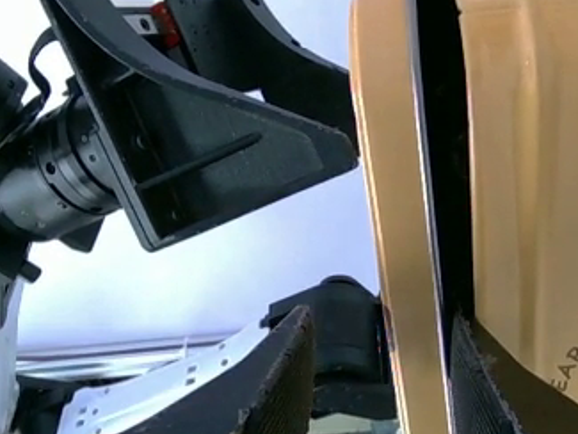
Input: From the camera, how far is the lid near 392,176 in centimetres? Round it. Reply in plain English.
Output: It's 13 centimetres away.
Input: The spot at 363,365 further away than the spot at 153,329? (Y/N)
Output: N
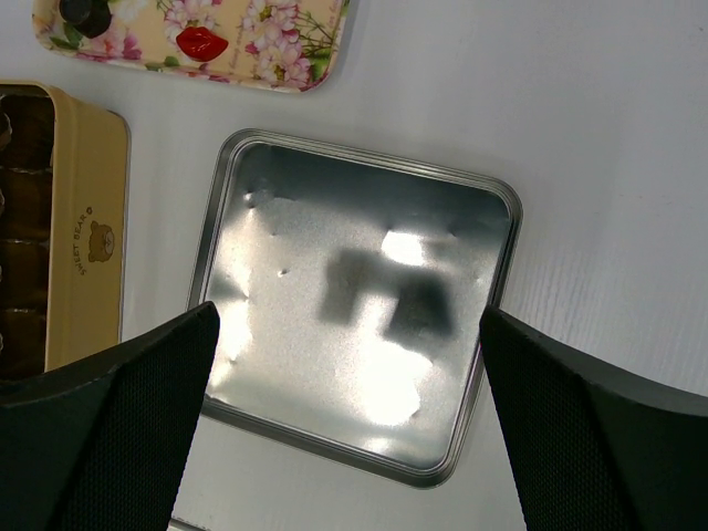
Input: From the camera, how far is the grey lid near 354,299 in centimetres? Round it. Reply in plain English.
Output: It's 27 centimetres away.
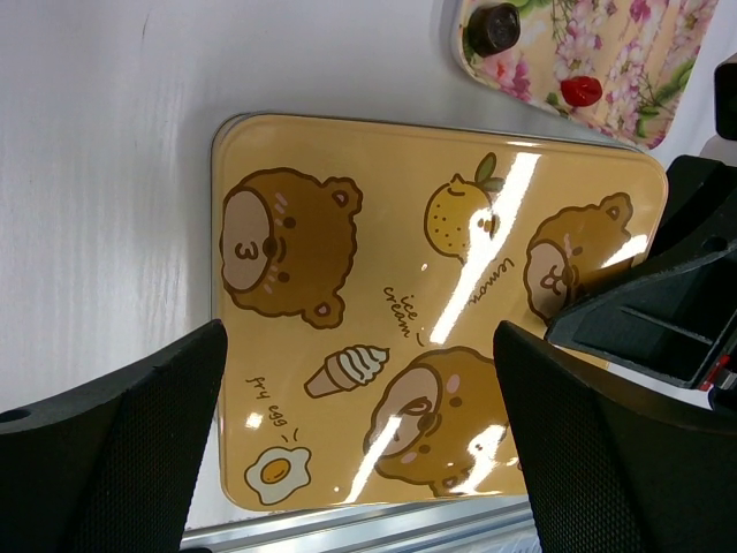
Input: From the camera, how far is the bear-print lid near 381,265 in centimetres? Round it. Reply in plain English.
Output: It's 18 centimetres away.
